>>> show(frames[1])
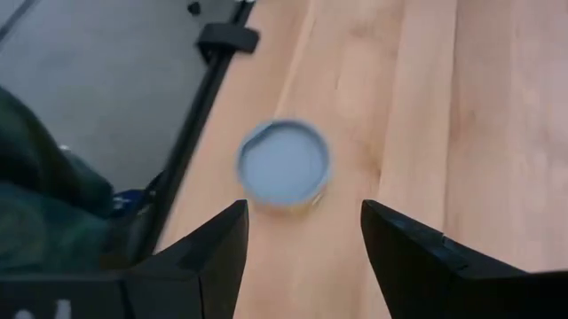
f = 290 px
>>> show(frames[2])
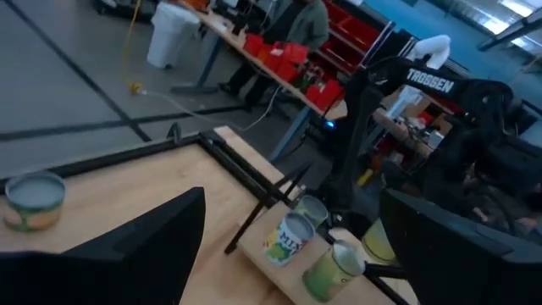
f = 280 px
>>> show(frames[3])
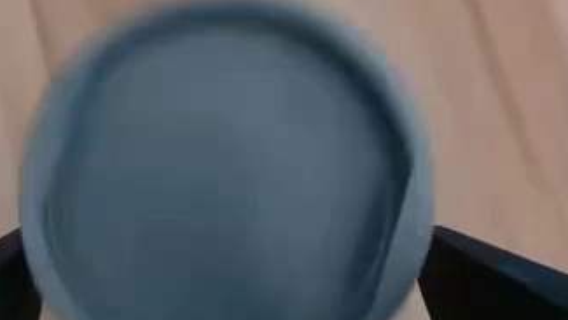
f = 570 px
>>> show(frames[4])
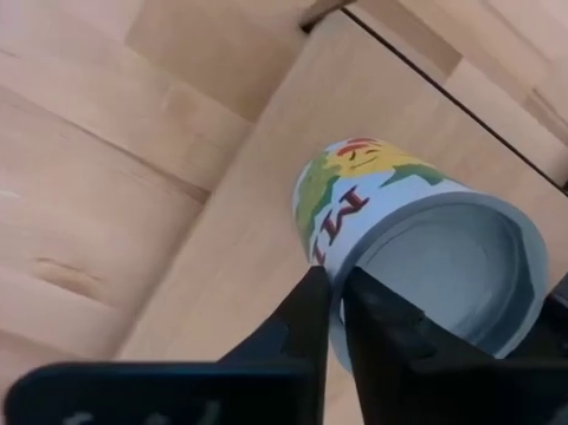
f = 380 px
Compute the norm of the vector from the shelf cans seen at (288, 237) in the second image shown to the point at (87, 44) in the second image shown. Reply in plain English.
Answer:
My estimate is 3.124 m.
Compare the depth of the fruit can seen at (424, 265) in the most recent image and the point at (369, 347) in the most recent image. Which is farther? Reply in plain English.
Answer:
The fruit can seen at (424, 265) in the most recent image is more distant.
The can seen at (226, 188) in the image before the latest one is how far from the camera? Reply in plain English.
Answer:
Roughly 0.092 m.
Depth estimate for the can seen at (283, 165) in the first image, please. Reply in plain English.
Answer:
Roughly 0.217 m from the viewpoint.
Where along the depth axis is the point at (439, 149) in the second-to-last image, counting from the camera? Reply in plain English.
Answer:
The depth is 0.164 m.
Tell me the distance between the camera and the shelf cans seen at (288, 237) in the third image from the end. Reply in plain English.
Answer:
Roughly 0.489 m.
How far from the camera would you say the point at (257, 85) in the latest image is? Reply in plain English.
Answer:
0.198 m from the camera.
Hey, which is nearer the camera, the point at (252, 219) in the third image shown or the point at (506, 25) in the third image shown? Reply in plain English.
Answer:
It looks like the point at (252, 219) in the third image shown is nearer.
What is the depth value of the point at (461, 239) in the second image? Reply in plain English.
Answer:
0.067 m.
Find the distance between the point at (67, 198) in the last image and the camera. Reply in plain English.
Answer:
The depth is 0.207 m.
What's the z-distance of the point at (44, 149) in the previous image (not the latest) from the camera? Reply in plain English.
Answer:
Looks like 0.085 m.
